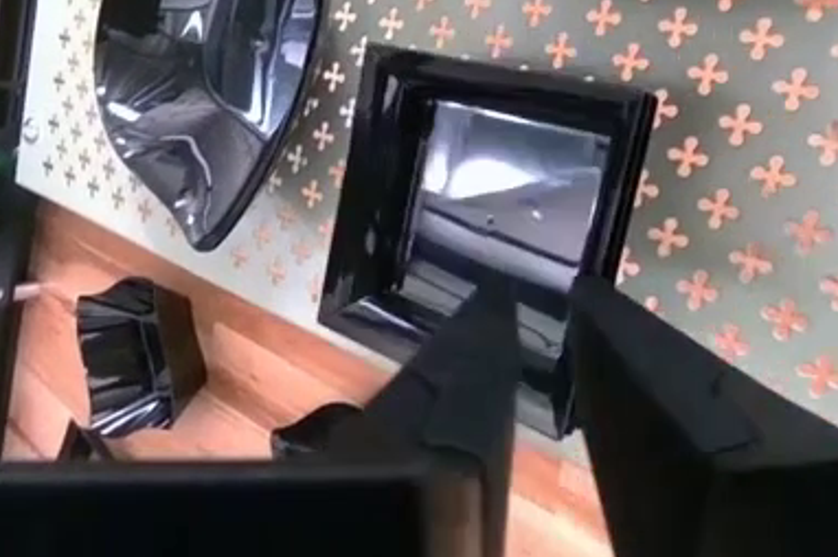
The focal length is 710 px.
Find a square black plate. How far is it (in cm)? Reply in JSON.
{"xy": [496, 156], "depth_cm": 14.1}
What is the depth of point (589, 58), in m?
0.15
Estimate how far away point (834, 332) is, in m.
0.12
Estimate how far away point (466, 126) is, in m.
0.14
